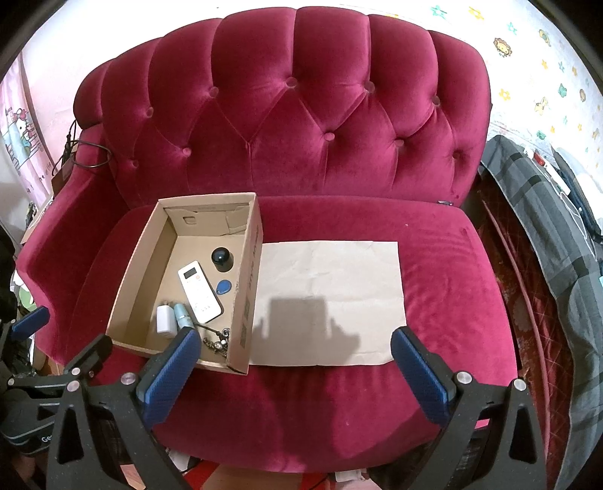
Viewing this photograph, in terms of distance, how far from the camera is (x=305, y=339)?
0.37 metres

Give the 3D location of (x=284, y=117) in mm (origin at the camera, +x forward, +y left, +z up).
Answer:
(439, 29, 316)

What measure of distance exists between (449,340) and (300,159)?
50.5cm

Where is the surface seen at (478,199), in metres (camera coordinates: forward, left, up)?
(0.664, -0.691, 0.233)

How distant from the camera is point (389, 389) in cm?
31.5

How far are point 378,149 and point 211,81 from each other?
42.9cm

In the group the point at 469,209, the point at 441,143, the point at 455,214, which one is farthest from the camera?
the point at 469,209

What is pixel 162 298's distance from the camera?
407 mm

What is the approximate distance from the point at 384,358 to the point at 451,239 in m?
0.35

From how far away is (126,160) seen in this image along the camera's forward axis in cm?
48.6

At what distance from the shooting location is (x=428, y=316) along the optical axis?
0.39 m

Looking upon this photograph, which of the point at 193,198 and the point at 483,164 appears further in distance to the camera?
the point at 483,164

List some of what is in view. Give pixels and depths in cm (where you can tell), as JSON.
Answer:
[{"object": "open cardboard box", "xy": [251, 271]}, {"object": "white charger", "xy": [165, 319], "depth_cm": 34.4}, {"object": "white remote", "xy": [199, 291], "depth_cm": 39.3}, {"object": "dark checked blanket", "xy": [547, 234]}, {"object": "pale blue tube", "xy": [183, 315], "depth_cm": 36.8}, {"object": "blue key fob", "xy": [223, 287], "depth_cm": 41.8}]

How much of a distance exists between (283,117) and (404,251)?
39.3 centimetres

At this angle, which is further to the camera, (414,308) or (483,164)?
(483,164)

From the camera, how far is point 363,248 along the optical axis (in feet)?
1.46

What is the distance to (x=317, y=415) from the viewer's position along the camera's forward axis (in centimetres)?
29.9

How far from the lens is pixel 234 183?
1.831ft
